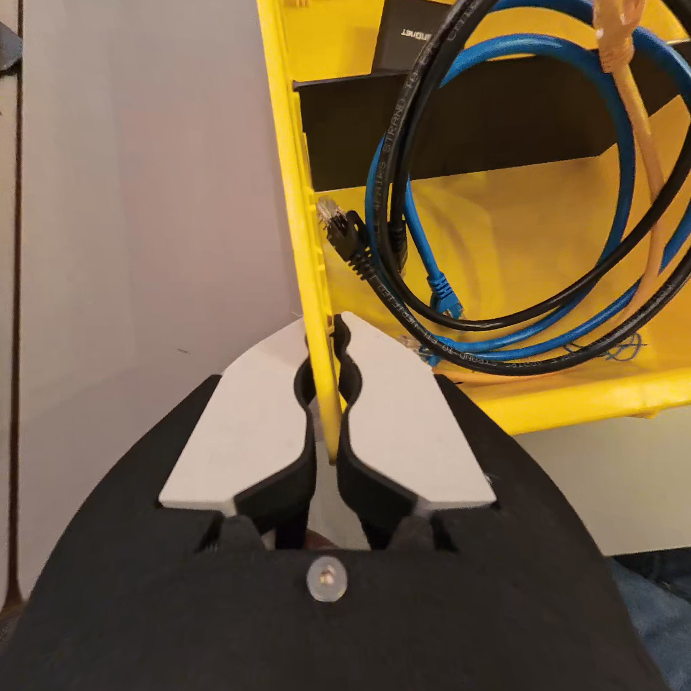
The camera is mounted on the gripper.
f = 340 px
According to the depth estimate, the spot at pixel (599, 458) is 0.203m from the camera.
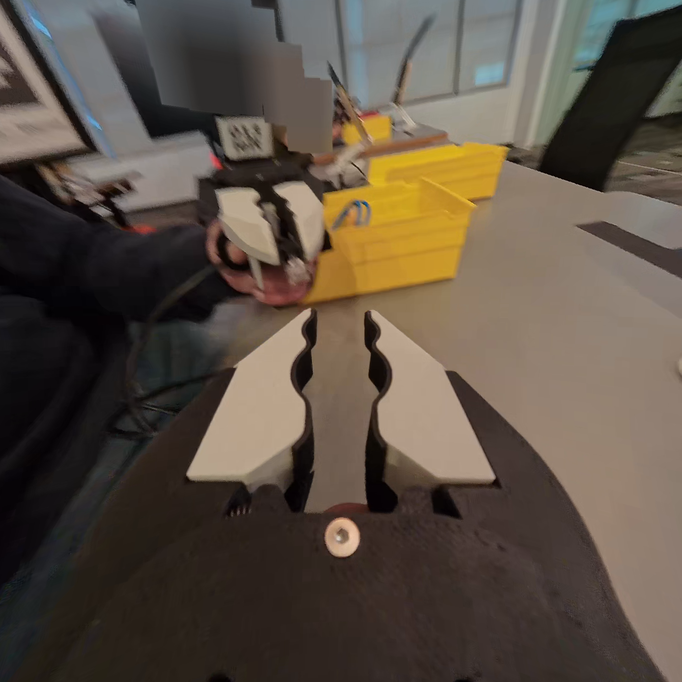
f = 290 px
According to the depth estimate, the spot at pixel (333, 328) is 0.380m from the camera.
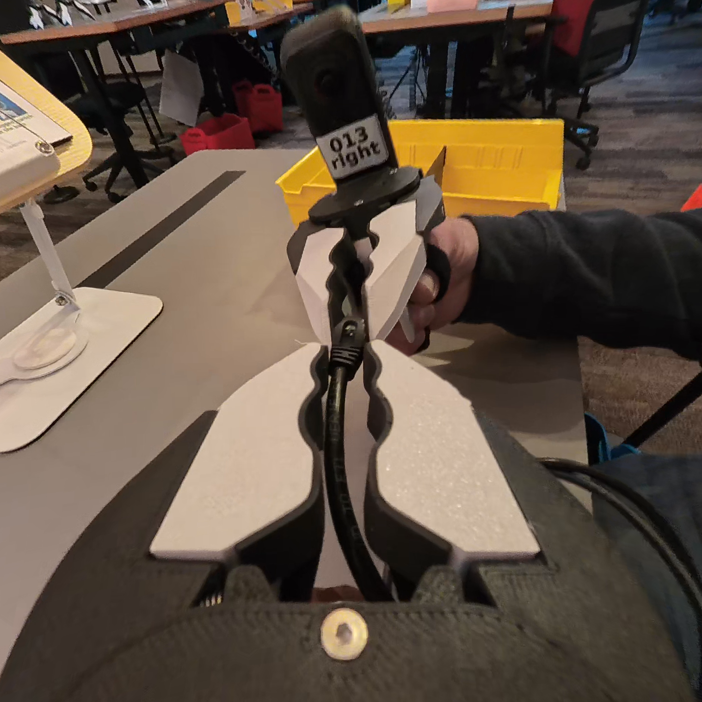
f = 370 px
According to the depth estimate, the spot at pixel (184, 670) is 0.043m from the camera.
